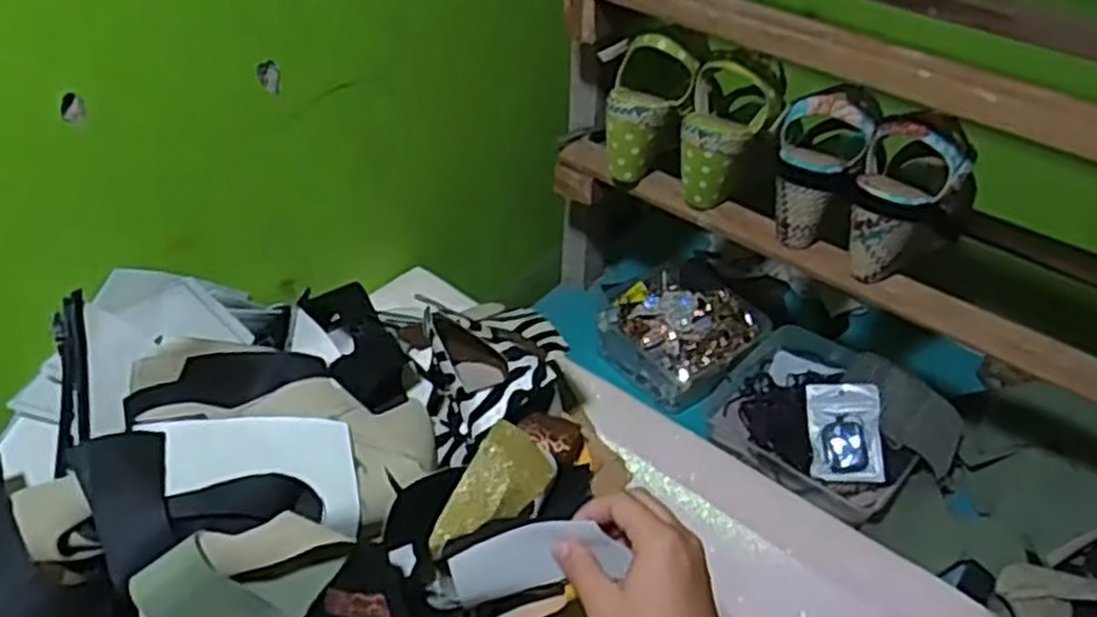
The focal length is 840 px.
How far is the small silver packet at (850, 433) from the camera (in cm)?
84.1
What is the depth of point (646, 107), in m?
0.782
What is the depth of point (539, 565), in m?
0.463
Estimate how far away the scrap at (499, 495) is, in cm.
53.6
